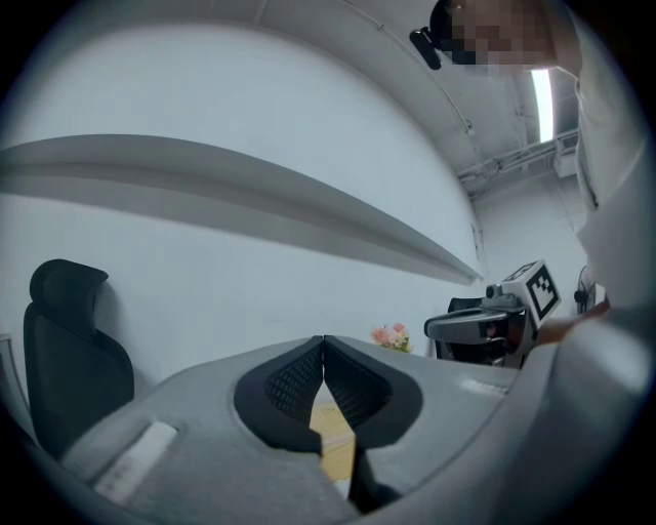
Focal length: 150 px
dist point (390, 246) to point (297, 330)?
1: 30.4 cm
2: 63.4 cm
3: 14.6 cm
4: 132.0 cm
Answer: 2
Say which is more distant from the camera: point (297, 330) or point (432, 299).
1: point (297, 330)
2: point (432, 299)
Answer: 2
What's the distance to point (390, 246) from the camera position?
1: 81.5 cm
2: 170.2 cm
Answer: 1
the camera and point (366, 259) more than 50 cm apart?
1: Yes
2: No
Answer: 1
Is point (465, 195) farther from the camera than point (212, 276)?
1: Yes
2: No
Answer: 1
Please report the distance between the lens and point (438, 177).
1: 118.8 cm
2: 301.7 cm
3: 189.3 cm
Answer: 1
